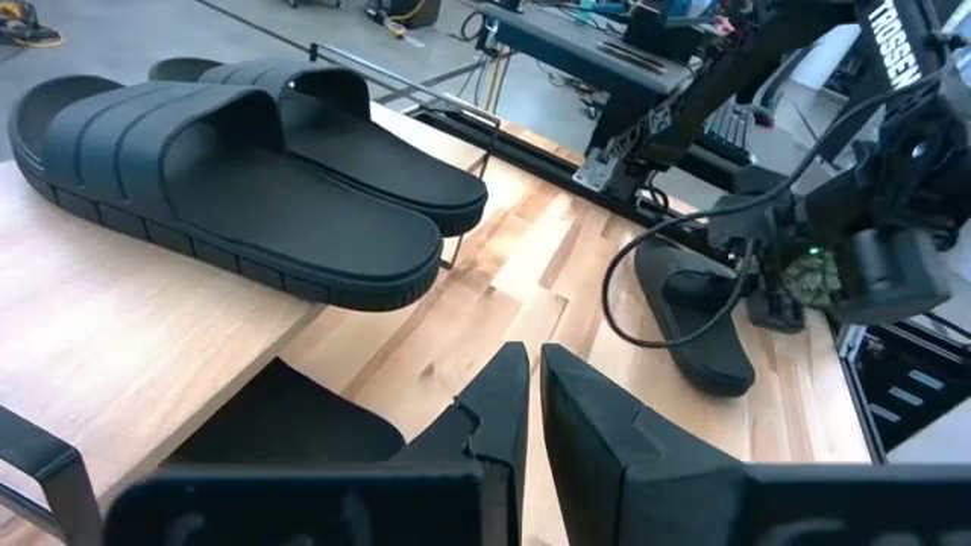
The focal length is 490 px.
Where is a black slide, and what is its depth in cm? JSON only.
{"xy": [339, 141], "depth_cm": 36.3}
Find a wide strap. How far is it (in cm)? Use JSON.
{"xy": [113, 134], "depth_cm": 23.7}
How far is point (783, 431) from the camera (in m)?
0.46
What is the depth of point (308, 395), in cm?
34.2
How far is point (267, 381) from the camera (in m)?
0.34
